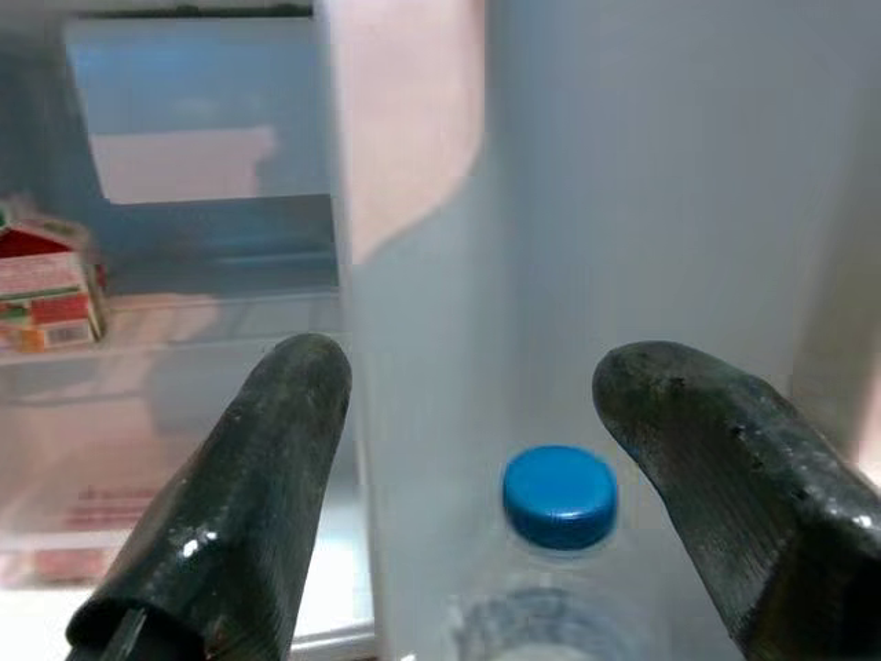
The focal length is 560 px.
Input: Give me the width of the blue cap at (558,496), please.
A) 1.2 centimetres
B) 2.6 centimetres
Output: B
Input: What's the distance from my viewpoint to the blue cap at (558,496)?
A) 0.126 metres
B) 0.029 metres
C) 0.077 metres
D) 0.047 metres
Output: A
